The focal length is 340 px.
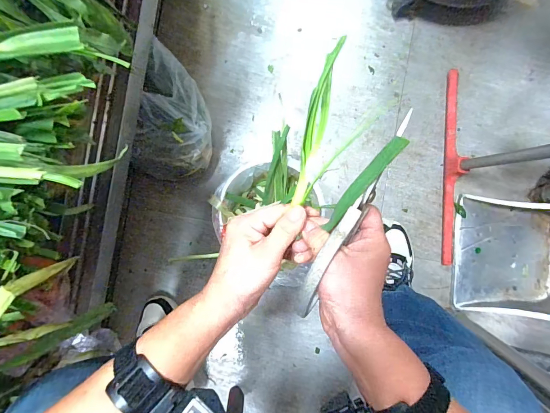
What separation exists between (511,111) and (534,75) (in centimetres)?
9.2

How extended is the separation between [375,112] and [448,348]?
0.55m

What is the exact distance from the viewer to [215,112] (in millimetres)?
815

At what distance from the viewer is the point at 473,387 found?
1.037ft

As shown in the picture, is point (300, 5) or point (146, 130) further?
point (300, 5)

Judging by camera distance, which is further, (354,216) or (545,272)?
(545,272)

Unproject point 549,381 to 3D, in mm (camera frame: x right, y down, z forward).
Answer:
(381, 243, 452)

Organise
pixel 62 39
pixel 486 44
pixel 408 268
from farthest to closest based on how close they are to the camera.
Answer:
1. pixel 486 44
2. pixel 408 268
3. pixel 62 39

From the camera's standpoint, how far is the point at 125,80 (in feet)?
2.04

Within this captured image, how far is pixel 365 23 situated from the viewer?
0.78m

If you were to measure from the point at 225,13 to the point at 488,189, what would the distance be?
0.75 metres

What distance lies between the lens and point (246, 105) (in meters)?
0.80

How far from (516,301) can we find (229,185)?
70.7 cm

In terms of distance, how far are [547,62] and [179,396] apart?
95.9 cm

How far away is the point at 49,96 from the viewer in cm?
28.1

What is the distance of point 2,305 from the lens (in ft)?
0.80

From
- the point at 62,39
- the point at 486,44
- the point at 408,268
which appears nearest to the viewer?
the point at 62,39

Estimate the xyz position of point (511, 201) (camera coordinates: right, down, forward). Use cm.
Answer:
(55.0, -1.1, 75.4)

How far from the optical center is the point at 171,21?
2.728ft

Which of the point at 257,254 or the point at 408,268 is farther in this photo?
the point at 408,268

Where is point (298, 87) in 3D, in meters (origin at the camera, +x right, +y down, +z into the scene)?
(0.057, -0.283, 0.791)

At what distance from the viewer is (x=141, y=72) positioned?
657 mm

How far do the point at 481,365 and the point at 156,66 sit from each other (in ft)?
2.35
